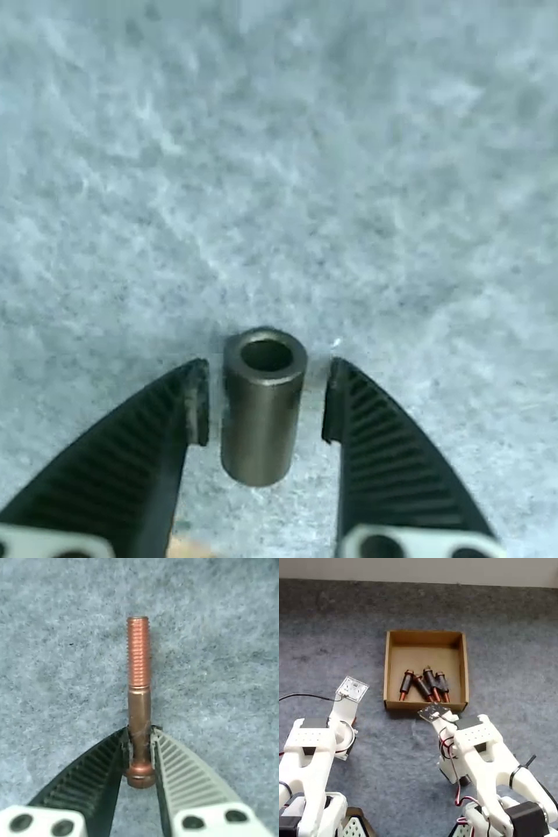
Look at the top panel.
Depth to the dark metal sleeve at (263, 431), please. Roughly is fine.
About 4 in.
